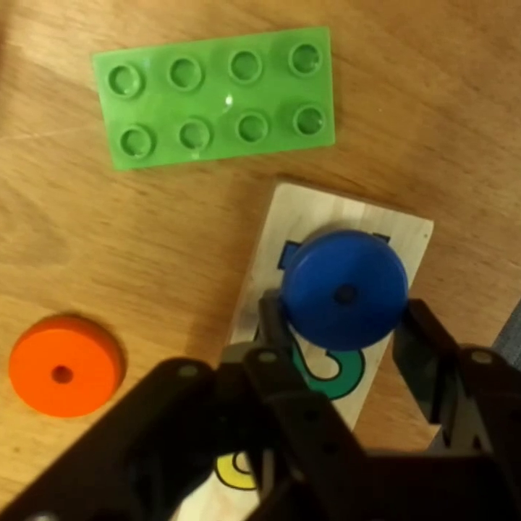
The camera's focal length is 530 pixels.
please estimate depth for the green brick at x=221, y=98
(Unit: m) 0.15 metres or so.
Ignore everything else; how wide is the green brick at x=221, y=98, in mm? 31 millimetres or so.
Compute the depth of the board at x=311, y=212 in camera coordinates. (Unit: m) About 0.16 metres from the camera.
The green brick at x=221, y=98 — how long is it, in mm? I'd say 63 millimetres.
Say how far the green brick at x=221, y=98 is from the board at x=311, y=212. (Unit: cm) roughly 4 centimetres
